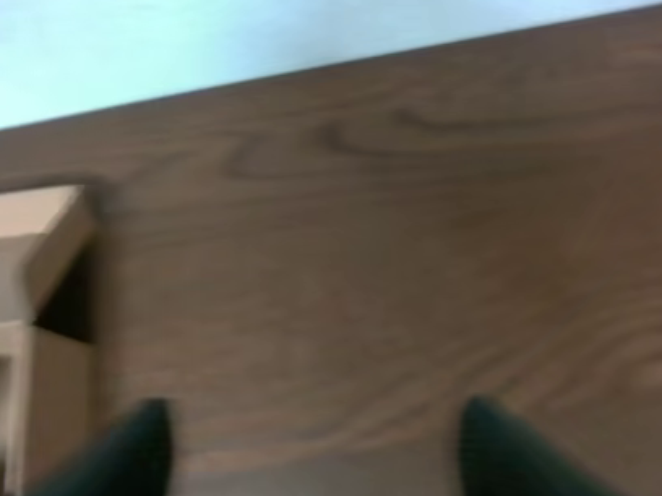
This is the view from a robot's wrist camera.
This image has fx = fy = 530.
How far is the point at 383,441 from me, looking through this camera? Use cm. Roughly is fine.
41 cm
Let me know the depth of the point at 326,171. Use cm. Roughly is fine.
48 cm
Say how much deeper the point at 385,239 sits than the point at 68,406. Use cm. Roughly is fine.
7 cm
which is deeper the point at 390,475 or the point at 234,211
The point at 234,211
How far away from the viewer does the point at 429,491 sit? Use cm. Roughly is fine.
39 cm
